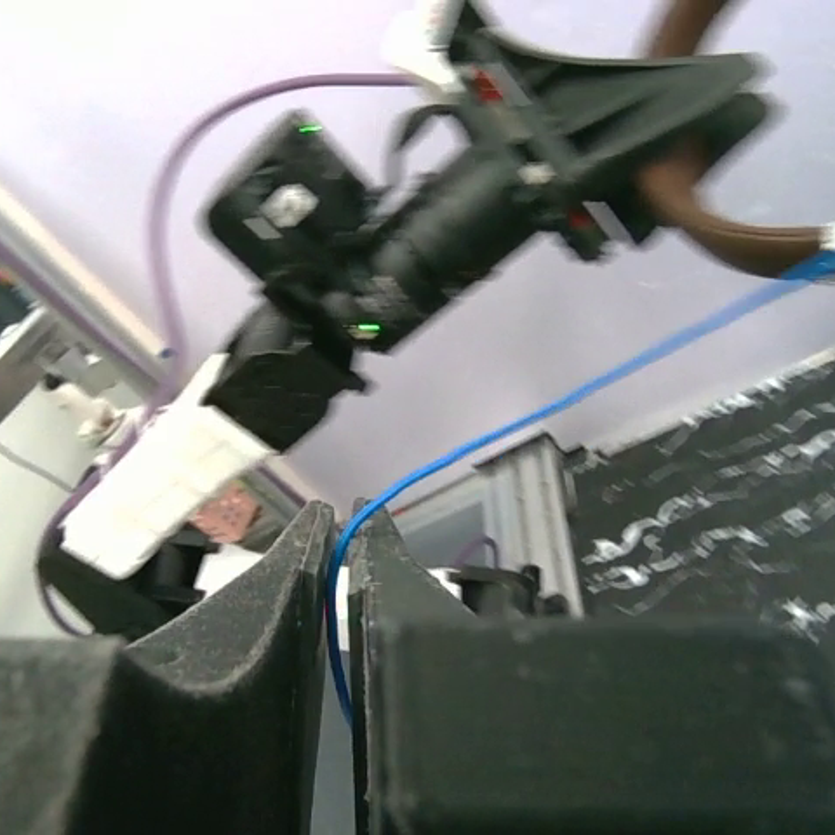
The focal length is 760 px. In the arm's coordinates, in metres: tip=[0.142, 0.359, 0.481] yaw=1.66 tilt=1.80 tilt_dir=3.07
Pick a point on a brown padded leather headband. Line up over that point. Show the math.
Brown padded leather headband: at (759, 251)
Where the gripper would land: below the picture
Gap right in the picture ≈ 0.119 m
Gap up in the picture ≈ 0.146 m
Picture right, in the arm's axes = (cos(yaw), sin(yaw)) = (cos(1.66), sin(1.66)) = (-0.089, 0.996)
Picture up, in the arm's axes = (-sin(yaw), cos(yaw)) = (-0.996, -0.089)
Move = gap right · picture right + gap up · picture up = 0.119 · (-0.089, 0.996) + 0.146 · (-0.996, -0.089) = (-0.156, 0.106) m
New position = tip + move = (0.142, 0.359) + (-0.156, 0.106) = (-0.014, 0.465) m
Distance to move = √((-0.156)² + 0.106²) = 0.189 m
Already lined up (within 0.02 m)? 0.189 ≥ 0.02, so no
